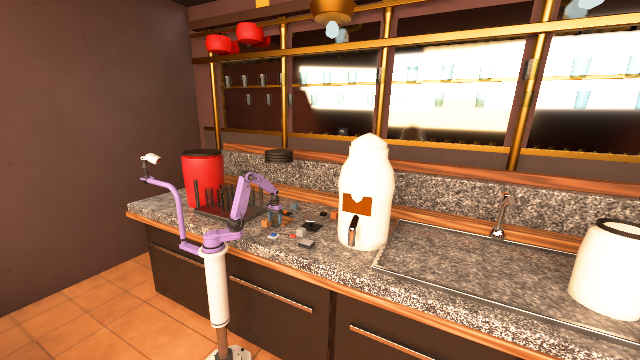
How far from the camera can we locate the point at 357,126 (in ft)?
8.421

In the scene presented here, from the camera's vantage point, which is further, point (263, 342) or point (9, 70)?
point (9, 70)

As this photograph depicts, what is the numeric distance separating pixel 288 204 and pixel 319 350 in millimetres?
1145

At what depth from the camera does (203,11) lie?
312.9 centimetres

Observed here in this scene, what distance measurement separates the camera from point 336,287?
4.410ft

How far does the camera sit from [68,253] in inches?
98.52

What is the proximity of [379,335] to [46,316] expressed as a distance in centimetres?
285.8

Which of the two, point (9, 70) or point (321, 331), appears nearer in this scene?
point (321, 331)

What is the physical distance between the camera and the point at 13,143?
2085 mm

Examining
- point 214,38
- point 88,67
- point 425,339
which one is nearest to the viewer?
point 425,339

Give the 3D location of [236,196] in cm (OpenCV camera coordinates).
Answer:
(-49.5, 9.8, 148.0)

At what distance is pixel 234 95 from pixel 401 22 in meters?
2.095

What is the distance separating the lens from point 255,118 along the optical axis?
3131 mm

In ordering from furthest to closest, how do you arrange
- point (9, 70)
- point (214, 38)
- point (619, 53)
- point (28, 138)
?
point (214, 38), point (28, 138), point (9, 70), point (619, 53)

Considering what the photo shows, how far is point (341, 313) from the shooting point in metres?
1.450

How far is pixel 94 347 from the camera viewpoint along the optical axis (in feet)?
6.274

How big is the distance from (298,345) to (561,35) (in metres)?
2.820

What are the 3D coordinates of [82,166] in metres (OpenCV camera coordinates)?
(-2.382, -0.135, 2.506)

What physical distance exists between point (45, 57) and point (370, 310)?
10.860ft

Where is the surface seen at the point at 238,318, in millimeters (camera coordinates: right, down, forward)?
(-624, 1060, 1913)

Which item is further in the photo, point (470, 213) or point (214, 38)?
point (214, 38)

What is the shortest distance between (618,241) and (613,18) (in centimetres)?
149.4

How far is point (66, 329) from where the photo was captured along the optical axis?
2060mm
